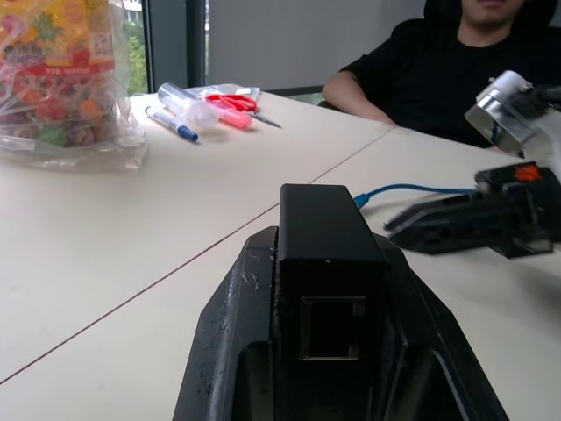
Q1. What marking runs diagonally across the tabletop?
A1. A thin dark line

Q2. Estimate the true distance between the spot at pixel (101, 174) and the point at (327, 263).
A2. 316 millimeters

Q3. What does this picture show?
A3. A black gripper over a pale table with a bag of colourful items, a pen, red-handled scissors and other small things, with a person in a black shirt sitting on the far side.

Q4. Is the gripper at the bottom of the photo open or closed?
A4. It looks closed.

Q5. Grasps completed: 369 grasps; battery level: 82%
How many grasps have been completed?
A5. 369 grasps

